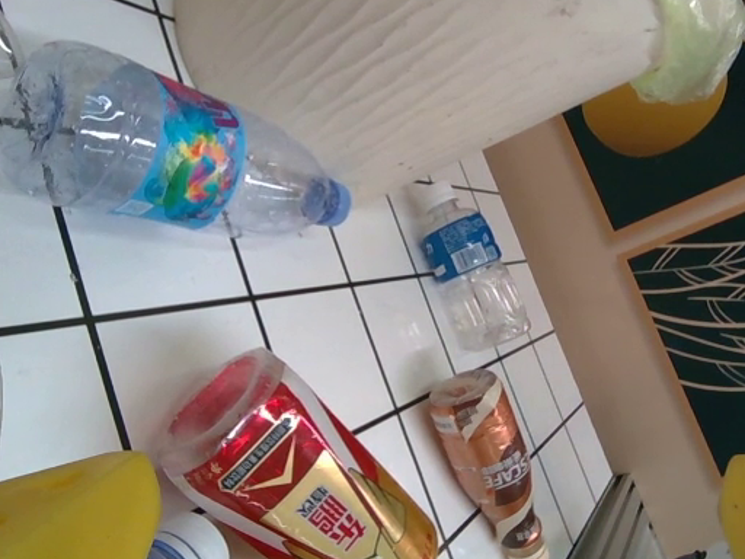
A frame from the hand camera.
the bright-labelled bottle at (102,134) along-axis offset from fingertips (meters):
0.170
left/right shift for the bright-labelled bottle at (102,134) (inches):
5.5 to the left
